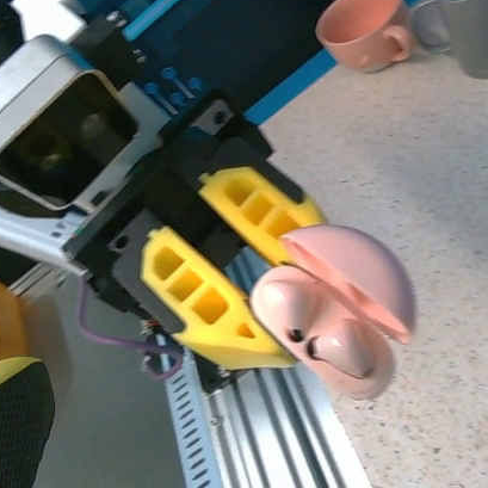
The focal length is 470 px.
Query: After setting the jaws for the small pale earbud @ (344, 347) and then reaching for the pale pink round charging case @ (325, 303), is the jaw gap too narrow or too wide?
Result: Too narrow
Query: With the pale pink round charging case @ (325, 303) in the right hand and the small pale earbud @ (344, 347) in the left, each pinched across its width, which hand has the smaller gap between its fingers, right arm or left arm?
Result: Left arm
